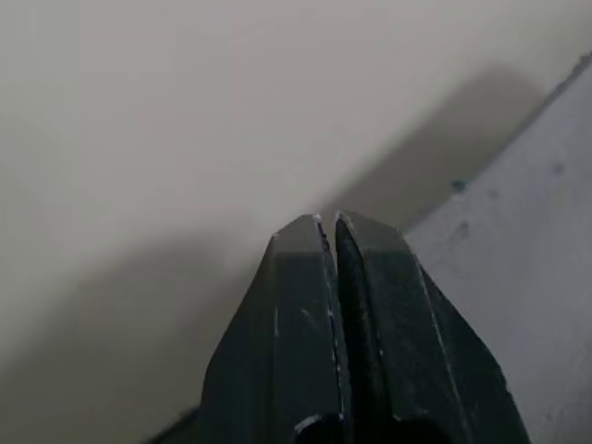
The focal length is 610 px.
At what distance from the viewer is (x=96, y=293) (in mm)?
117

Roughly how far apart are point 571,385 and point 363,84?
0.267ft

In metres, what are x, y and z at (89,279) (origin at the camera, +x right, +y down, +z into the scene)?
(-0.040, 0.011, 0.118)

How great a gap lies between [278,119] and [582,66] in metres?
0.072

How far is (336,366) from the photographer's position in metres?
0.064

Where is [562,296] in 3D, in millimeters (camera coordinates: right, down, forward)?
(58, 16, 136)

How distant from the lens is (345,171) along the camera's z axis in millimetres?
139

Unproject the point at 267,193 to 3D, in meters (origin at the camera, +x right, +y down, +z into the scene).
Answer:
(-0.006, -0.006, 0.134)

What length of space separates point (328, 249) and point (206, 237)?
1.95 inches

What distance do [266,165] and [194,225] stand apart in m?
0.022

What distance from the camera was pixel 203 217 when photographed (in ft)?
0.421

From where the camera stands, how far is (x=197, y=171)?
0.133 meters

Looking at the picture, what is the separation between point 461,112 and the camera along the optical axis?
0.151 m

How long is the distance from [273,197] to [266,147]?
0.043 feet

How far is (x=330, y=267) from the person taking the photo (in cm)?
7.8

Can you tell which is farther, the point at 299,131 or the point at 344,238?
the point at 299,131

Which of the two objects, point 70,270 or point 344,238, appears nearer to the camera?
point 344,238

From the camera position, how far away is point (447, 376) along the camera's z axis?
0.209ft

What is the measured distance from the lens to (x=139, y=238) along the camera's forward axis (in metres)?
0.124
